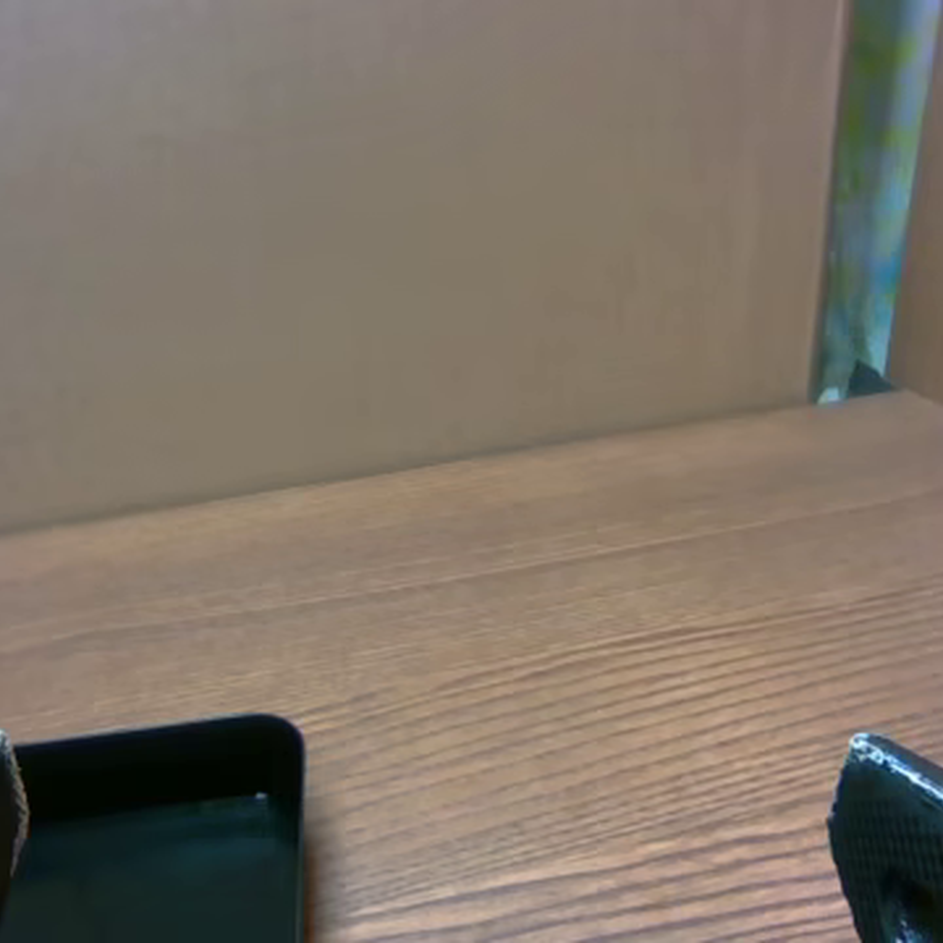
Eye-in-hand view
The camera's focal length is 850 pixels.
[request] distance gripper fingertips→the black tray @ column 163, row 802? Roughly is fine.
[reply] 28 centimetres in a straight line.
